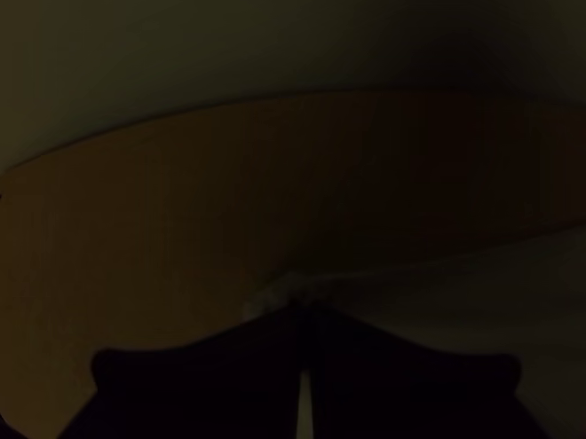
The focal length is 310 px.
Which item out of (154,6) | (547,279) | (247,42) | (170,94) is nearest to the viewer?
(547,279)

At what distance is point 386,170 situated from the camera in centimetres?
14.5

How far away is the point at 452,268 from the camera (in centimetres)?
11.1

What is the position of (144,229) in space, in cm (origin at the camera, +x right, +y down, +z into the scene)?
(-7.7, 0.5, 14.6)

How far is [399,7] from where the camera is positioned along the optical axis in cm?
13.8

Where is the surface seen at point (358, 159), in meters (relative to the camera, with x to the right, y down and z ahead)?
(0.032, -0.030, 0.149)

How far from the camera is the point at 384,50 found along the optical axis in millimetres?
167

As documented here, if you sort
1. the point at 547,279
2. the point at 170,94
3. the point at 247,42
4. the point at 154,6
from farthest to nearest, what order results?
the point at 170,94 > the point at 247,42 > the point at 154,6 > the point at 547,279

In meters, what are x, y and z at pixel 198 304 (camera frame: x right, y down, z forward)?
(-0.042, 0.038, 0.129)

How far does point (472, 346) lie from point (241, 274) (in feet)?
0.34

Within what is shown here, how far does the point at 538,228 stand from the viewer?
12.4 cm

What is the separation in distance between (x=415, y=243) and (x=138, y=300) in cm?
13.3

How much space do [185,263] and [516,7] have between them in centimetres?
25.0

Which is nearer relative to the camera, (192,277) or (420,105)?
(192,277)

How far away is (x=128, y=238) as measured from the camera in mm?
145

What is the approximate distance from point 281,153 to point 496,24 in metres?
0.17

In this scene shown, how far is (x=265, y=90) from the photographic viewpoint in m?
0.18

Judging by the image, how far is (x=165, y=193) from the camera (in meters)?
0.15

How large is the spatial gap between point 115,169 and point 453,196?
190 millimetres

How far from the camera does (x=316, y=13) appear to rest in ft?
0.48

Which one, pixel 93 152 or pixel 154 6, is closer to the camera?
pixel 154 6

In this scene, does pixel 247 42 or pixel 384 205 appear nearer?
pixel 384 205

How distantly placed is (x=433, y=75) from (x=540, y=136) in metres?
0.09
